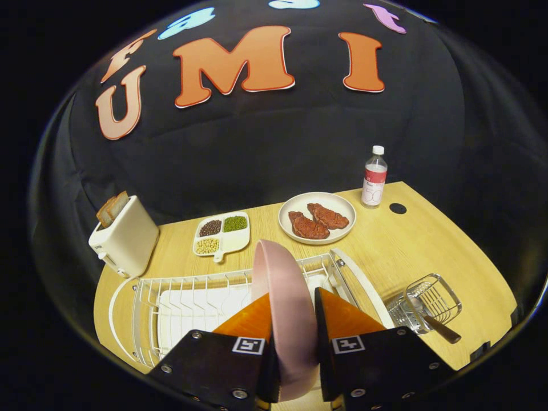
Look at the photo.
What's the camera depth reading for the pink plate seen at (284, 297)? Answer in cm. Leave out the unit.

10

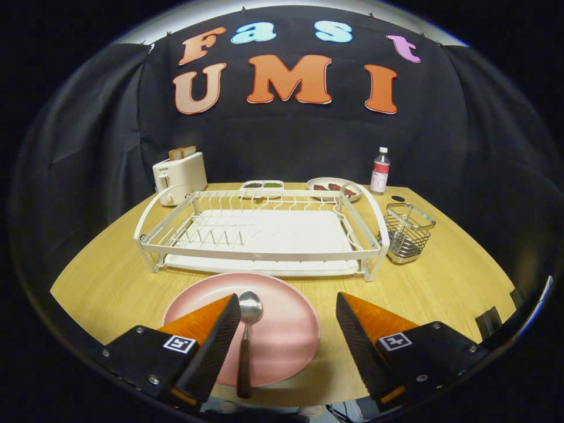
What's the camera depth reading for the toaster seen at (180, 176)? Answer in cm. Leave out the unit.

50

